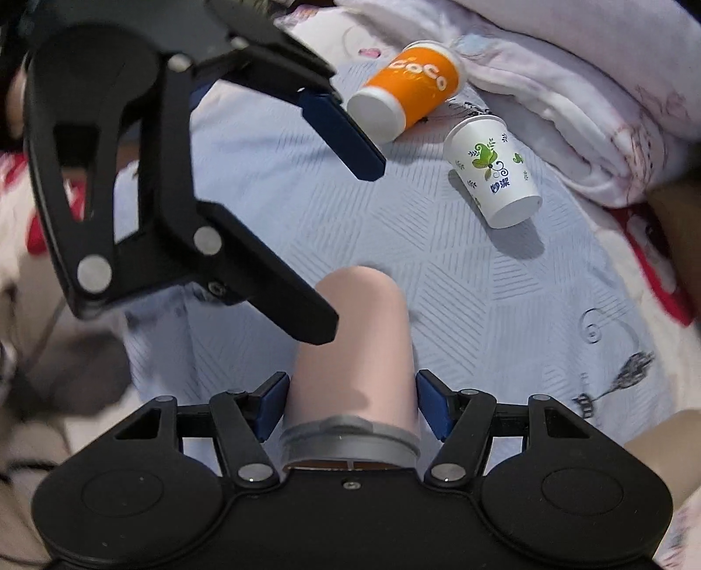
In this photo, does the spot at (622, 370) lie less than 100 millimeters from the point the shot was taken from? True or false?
false
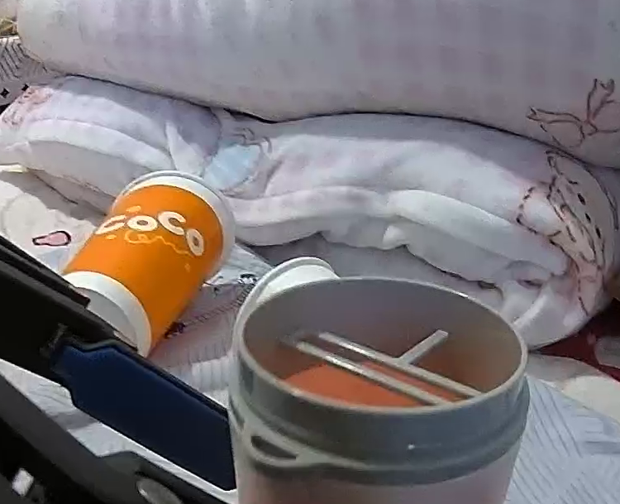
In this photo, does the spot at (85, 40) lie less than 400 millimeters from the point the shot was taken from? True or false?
false
